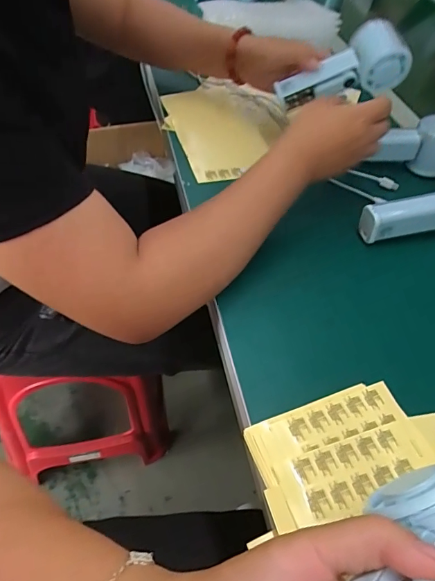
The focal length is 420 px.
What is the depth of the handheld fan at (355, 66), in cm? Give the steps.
Edges: (285, 108), (397, 31)
Physical size: about 16.5 cm
Size in pixels = sqrt((397 - 285)^2 + (108 - 31)^2) = 136 px
Depth = focal length * physical size / size in pixels = 420 * 16.5 / 136 = 51.0 cm
